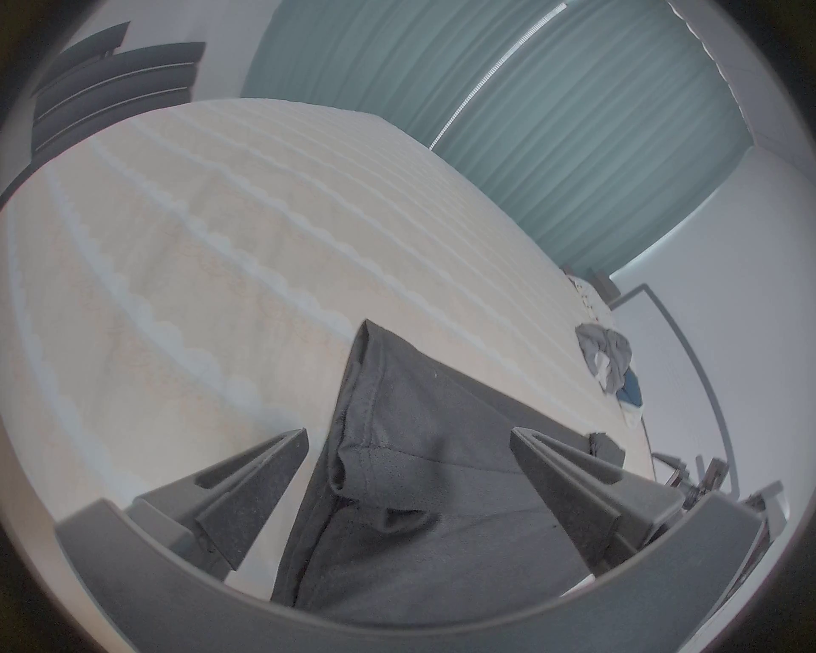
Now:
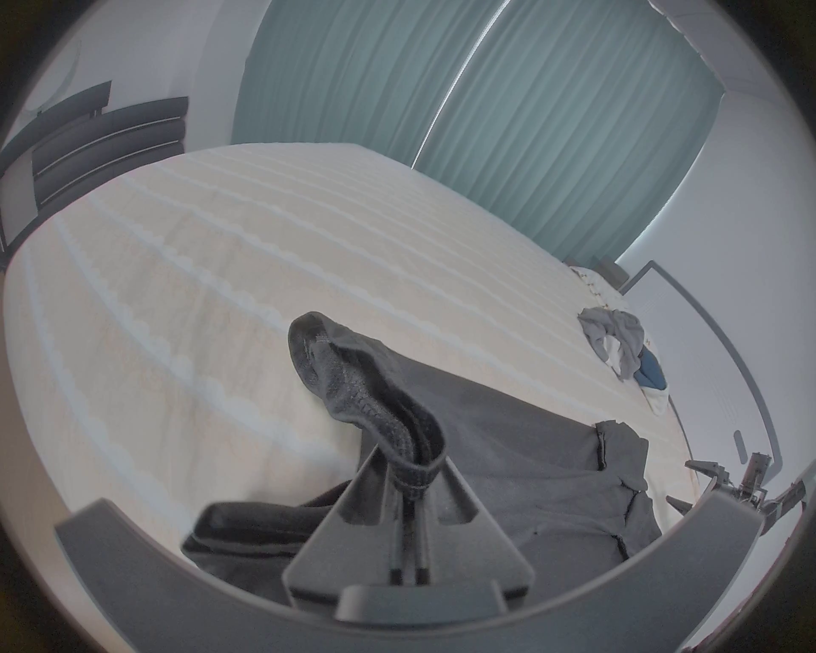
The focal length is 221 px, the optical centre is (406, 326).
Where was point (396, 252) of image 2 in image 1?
[440, 254]
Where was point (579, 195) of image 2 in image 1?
[589, 208]
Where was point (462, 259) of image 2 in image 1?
[491, 266]
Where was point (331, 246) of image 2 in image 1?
[383, 240]
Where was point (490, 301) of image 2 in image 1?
[515, 314]
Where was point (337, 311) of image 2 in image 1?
[402, 322]
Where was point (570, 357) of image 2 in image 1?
[571, 372]
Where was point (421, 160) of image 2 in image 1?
[441, 143]
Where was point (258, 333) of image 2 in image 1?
[330, 346]
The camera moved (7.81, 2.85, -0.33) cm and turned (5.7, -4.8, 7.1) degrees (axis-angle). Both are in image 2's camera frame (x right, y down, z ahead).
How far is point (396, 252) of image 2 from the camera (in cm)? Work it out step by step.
In image 1: (440, 254)
Lens distortion: small
Corrected for the turn = (440, 254) rotated by (-5.7, 4.8, -7.1) degrees = (450, 272)
Disparity in x = 450 - 396 = 54 px
Pixels from centre = 450 - 406 = 44 px
Depth = (focal length * move right - pixels from centre * move ahead) / disparity = (221 * 7.81 - 44 * (-0.33)) / 54 = (1726.01 - (-14.52)) / 54 = 1740.53 / 54 = 32.2 cm
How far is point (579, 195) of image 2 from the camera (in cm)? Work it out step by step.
In image 1: (589, 208)
Lens distortion: too large to triangulate
Depth ~ 112.1 cm
